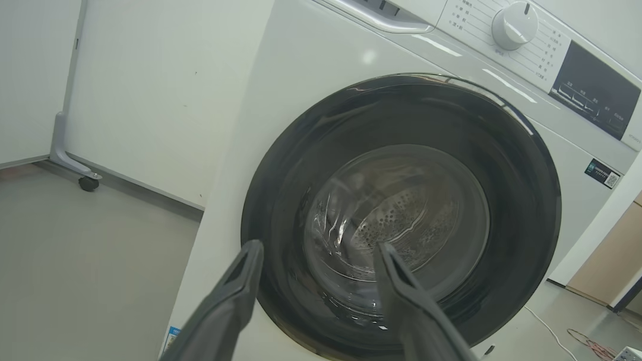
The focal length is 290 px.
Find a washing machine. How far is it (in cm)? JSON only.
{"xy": [441, 134], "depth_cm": 40.2}
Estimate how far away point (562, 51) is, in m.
0.394
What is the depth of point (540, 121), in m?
0.413
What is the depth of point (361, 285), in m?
0.534
